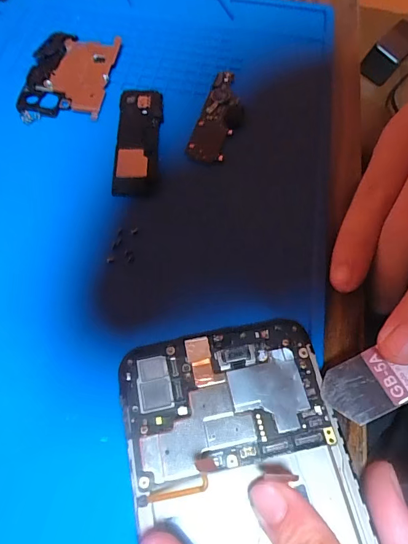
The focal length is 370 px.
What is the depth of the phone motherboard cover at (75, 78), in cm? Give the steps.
Edges: (23, 121), (120, 37)
Physical span ≈ 7.0 cm
Span in pixels = √((120 − 23)² + (121 − 37)²) = 128 px
Depth = focal length × physical span ÷ span in pixels = 370 × 7.0 ÷ 128 = 20.2 cm
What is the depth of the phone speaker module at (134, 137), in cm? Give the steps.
Edges: (143, 90), (133, 196)
Physical span ≈ 5.2 cm
Span in pixels = √((143 − 133)² + (196 − 90)²) = 106 px
Depth = focal length × physical span ÷ span in pixels = 370 × 5.2 ÷ 106 = 18.2 cm
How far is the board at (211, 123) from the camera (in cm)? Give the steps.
Edges: (233, 73), (196, 162)
Physical span ≈ 5.0 cm
Span in pixels = √((233 − 196)² + (162 − 73)²) = 96 px
Depth = focal length × physical span ÷ span in pixels = 370 × 5.0 ÷ 96 = 19.3 cm
